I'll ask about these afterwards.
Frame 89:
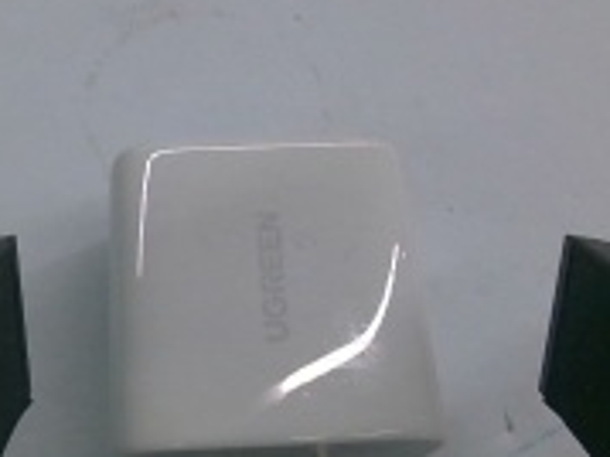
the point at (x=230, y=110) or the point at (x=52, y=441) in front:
the point at (x=52, y=441)
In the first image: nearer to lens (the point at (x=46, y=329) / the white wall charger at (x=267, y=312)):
the white wall charger at (x=267, y=312)
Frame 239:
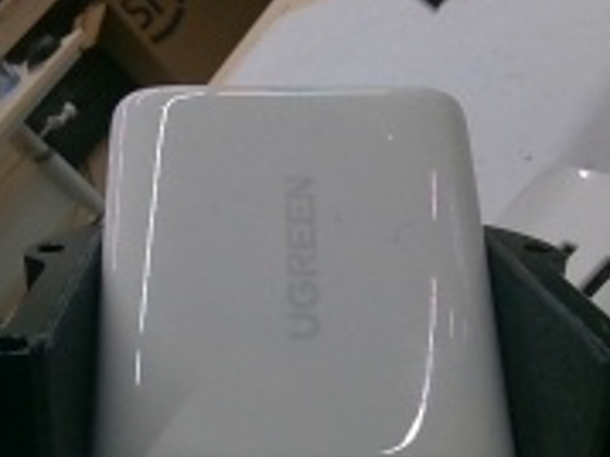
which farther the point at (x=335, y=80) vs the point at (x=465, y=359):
the point at (x=335, y=80)
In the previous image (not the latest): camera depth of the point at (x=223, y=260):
4.2 inches
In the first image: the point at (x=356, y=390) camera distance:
3.9 inches
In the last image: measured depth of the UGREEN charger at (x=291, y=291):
3.2 inches
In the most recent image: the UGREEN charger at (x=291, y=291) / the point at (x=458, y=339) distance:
0.8 inches
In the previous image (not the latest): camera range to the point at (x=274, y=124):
6.1 inches
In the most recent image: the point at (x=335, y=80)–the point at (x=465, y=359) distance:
14.7 inches
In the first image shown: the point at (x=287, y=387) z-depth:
3.9 inches
